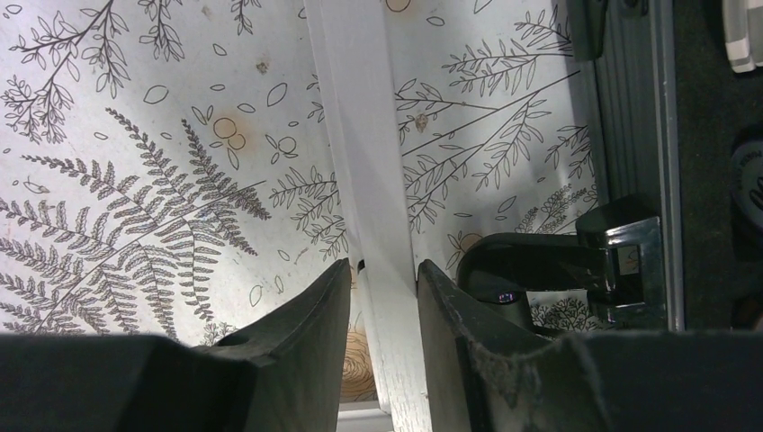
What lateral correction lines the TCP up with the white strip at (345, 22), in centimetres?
Left: 1.2 cm.
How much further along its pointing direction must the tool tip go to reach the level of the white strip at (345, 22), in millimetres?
50 mm.
